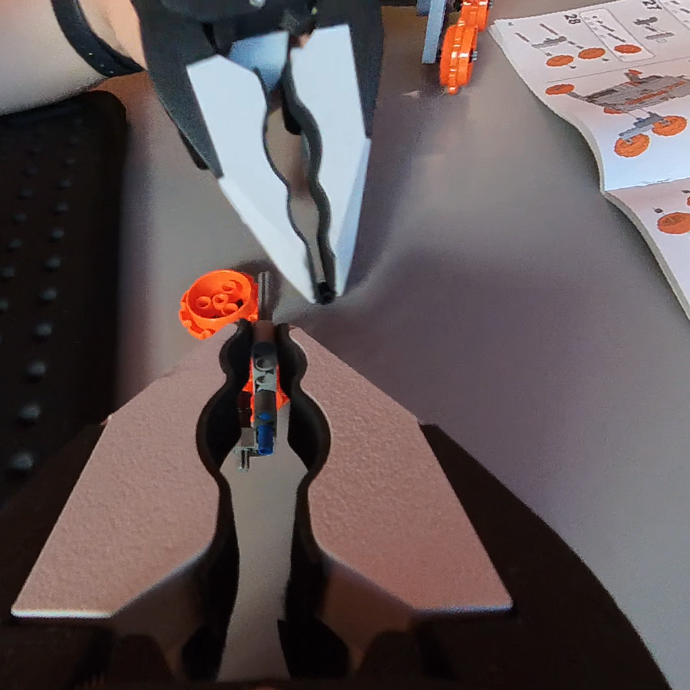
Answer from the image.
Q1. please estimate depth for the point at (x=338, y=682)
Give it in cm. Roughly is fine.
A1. 5

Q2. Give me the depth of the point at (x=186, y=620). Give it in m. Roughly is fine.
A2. 0.07

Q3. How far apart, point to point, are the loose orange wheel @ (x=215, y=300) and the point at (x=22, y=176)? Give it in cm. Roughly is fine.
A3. 16

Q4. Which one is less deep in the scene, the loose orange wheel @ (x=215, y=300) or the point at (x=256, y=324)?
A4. point at (x=256, y=324)

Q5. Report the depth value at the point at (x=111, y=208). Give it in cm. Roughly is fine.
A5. 27

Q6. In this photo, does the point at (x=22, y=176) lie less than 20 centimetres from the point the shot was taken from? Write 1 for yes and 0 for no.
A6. 0

